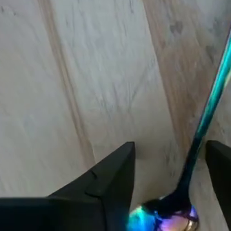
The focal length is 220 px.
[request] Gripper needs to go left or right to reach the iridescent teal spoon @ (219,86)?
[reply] For the iridescent teal spoon @ (219,86), it's right.
